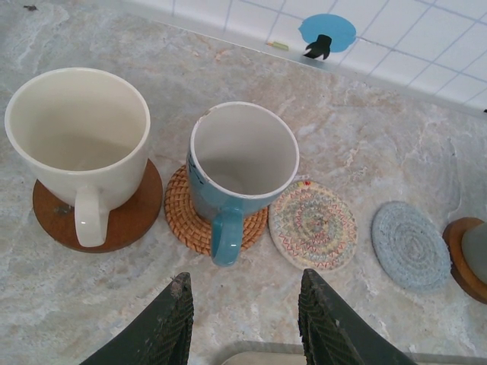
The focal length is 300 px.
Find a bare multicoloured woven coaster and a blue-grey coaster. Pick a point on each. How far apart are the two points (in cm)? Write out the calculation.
Bare multicoloured woven coaster: pixel (313, 225), depth ≈ 32.5 cm
Blue-grey coaster: pixel (411, 245), depth ≈ 35.2 cm
Difference in the image plane ≈ 12.7 cm
Depth difference = 35.2 - 32.5 = 2.7 cm
Straight-line distance = √(difference in the image plane² + depth difference²) = √(12.7² + 2.7²) = 13.0 cm
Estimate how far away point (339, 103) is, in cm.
43.6
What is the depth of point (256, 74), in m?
0.413
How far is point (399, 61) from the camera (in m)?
0.494
